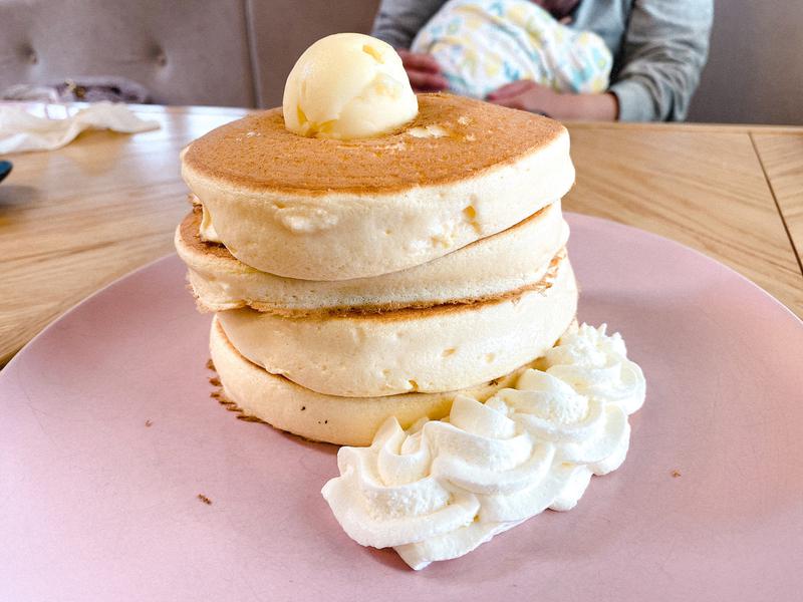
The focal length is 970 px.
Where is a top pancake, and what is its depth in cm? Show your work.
Position in the image: (372, 157)
Opposite edges: (186, 166), (562, 132)
Apparent span = sqrt((562 - 186)^2 + (166 - 132)^2) = 378 px
Actual span: about 12.0 cm
Distance = focal length * actual span / apparent span = 970 * 12.0 / 378 = 30.8 cm
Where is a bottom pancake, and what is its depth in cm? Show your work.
Position in the image: (326, 407)
Opposite edges: (224, 389), (513, 383)
Apparent span = sqrt((513 - 224)^2 + (389 - 383)^2) = 289 px
Actual span: about 9.6 cm
Distance = focal length * actual span / apparent span = 970 * 9.6 / 289 = 32.2 cm
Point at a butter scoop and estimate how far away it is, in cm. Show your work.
Position in the image: (347, 89)
Opposite edges: (284, 95), (409, 83)
Apparent span = sqrt((409 - 284)^2 + (95 - 83)^2) = 126 px
Actual span: about 4.1 cm
Distance = focal length * actual span / apparent span = 970 * 4.1 / 126 = 31.6 cm
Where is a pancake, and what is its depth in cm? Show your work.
Position in the image: (379, 292)
Opposite edges: (193, 286), (557, 253)
Apparent span = sqrt((557 - 193)^2 + (286 - 253)^2) = 365 px
Actual span: about 11.6 cm
Distance = focal length * actual span / apparent span = 970 * 11.6 / 365 = 30.8 cm
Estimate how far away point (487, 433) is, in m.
0.30
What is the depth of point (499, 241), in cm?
30.4
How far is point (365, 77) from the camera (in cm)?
31.6
